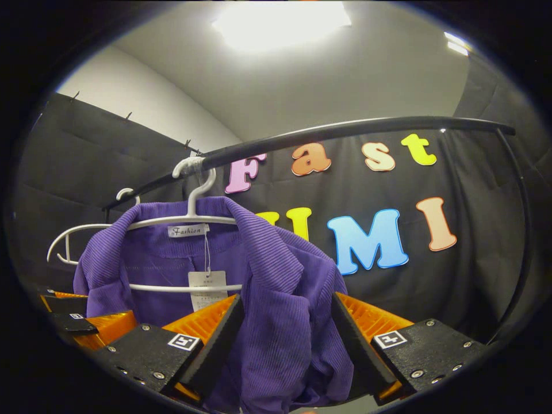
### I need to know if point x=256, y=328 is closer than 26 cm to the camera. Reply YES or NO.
YES

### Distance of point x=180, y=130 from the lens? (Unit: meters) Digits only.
1.85

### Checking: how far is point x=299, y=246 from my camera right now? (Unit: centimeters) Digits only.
23

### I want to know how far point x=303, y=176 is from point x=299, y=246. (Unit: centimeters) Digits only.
78

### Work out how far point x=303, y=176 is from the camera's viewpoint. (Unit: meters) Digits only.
0.96

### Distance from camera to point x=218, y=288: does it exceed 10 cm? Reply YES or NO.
YES

